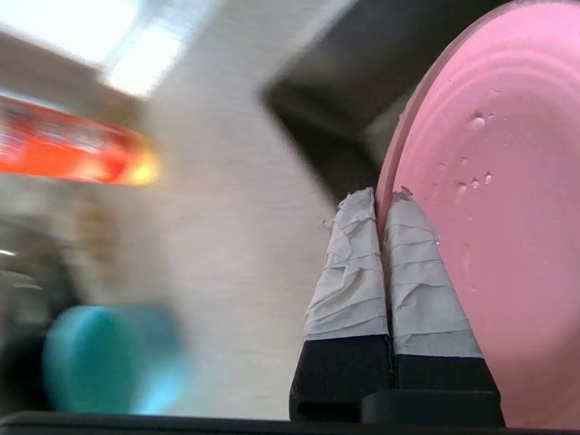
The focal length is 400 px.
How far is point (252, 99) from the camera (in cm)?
34.7
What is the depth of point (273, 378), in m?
0.32
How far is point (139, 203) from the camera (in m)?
0.39
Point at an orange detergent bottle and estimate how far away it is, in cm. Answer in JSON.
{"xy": [12, 136], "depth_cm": 28.1}
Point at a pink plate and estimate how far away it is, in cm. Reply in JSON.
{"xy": [538, 159], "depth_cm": 17.2}
